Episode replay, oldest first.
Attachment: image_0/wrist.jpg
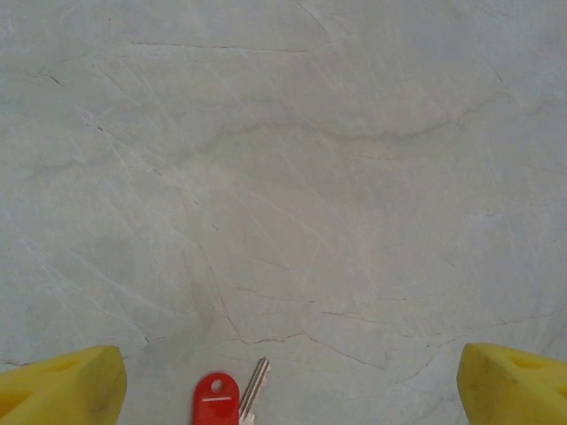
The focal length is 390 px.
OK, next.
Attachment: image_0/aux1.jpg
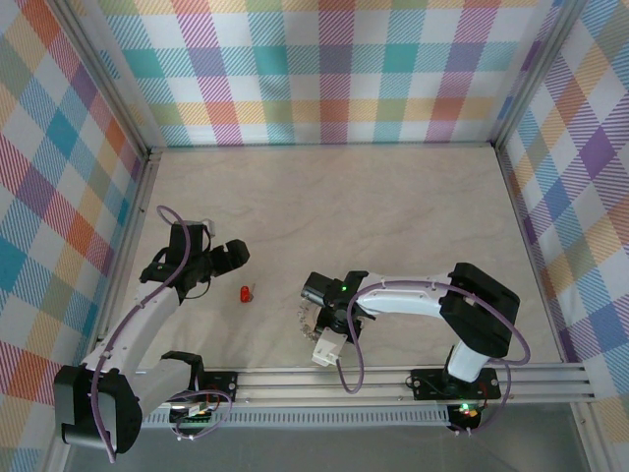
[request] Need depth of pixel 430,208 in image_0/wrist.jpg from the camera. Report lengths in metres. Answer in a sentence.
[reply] I'd estimate 0.265 meters.
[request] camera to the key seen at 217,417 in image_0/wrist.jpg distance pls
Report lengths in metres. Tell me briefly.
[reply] Approximately 0.185 meters.
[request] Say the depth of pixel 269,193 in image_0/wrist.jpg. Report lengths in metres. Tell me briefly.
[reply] 0.216 meters.
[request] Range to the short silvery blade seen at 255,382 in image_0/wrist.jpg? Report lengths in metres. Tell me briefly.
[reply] Close to 0.201 meters.
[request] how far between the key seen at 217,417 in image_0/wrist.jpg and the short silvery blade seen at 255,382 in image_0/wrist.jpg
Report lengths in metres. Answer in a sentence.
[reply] It's about 0.025 meters.
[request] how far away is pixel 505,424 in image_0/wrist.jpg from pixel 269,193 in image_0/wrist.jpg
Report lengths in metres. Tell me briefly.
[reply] About 0.159 meters apart.
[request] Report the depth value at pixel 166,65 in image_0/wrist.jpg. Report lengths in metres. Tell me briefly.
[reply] 0.200 meters, roughly.
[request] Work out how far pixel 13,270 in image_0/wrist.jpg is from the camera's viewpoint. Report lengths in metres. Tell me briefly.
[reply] Somewhere near 0.163 meters.
